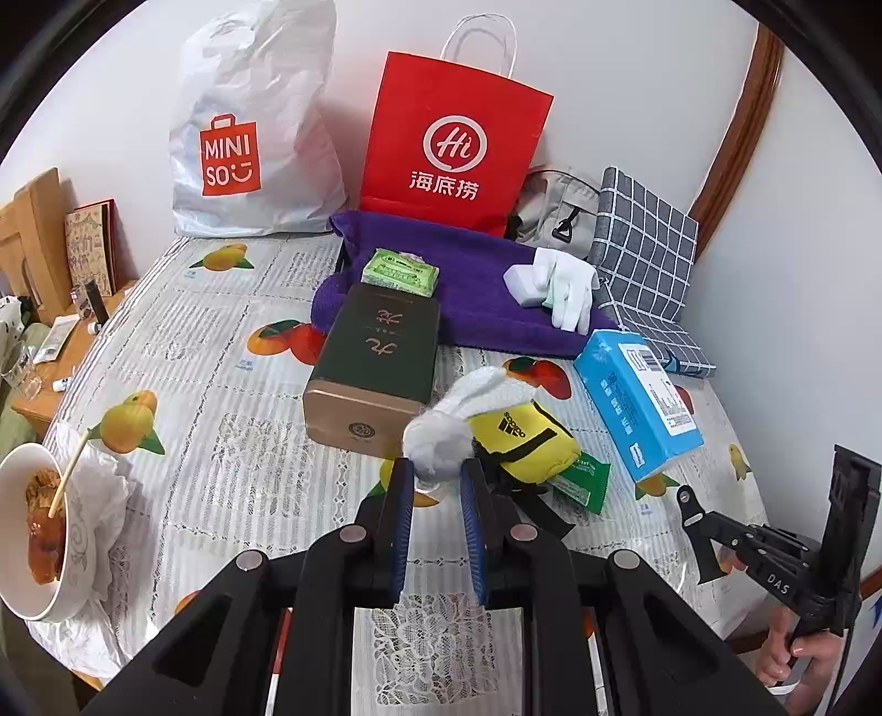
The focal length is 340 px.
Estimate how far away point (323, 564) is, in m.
0.062
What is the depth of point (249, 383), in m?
0.250
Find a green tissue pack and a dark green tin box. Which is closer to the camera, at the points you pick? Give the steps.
Green tissue pack: at (399, 272), depth ≈ 33.5 cm
Dark green tin box: at (381, 358), depth ≈ 21.9 cm
Compare the depths: 21.9 < 33.5
Closer to the camera: dark green tin box
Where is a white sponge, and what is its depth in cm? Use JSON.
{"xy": [521, 281], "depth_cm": 39.3}
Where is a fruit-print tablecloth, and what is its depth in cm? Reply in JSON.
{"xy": [220, 385], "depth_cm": 24.0}
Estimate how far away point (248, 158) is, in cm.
27.4
